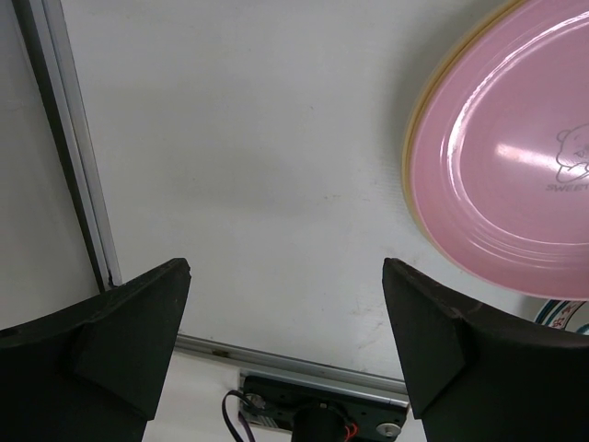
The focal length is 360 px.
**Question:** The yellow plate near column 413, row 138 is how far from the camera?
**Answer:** 21.5cm.

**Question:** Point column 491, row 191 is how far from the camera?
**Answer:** 24.4cm.

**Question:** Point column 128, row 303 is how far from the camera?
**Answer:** 9.9cm.

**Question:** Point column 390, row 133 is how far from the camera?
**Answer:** 25.0cm.

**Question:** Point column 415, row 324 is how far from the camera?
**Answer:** 10.9cm.

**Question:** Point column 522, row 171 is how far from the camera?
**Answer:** 23.4cm.

